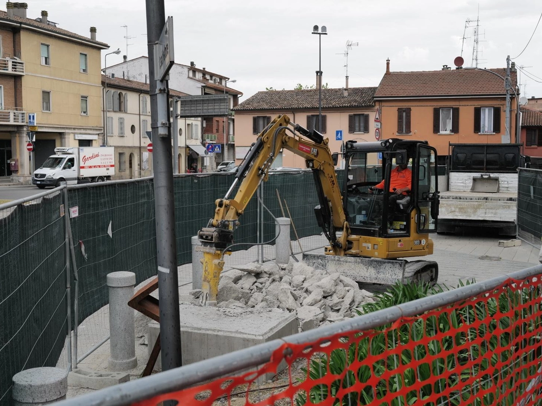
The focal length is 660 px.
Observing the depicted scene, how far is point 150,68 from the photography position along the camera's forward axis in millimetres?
5241

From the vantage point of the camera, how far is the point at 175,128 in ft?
82.0

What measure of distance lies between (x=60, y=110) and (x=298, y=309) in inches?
1813

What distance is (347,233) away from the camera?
1207 cm

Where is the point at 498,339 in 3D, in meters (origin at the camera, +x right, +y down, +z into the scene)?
(1.37, 0.83, 4.04)

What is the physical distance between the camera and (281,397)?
2.55 m

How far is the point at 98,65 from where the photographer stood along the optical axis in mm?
55384

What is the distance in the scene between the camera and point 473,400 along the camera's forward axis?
4.00 meters

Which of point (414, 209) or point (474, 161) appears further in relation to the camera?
point (474, 161)

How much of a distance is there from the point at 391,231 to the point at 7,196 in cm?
2465

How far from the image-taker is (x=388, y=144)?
462 inches

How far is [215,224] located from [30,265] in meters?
3.75

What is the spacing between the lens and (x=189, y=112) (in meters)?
23.6

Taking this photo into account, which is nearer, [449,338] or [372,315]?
[372,315]

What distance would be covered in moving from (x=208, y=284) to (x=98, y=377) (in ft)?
7.92

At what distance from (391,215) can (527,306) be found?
685cm

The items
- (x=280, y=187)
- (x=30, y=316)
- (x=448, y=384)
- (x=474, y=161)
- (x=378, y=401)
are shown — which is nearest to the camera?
(x=378, y=401)

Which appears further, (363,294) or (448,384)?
(363,294)

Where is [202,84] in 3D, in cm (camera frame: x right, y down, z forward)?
(-813, -1410, 7814)

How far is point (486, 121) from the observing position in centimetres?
4926

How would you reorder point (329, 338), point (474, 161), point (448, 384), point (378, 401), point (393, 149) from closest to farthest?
point (329, 338) < point (378, 401) < point (448, 384) < point (393, 149) < point (474, 161)

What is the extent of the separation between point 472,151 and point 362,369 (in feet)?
55.8

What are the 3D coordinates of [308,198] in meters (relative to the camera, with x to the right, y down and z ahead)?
(0.96, -0.12, 16.86)
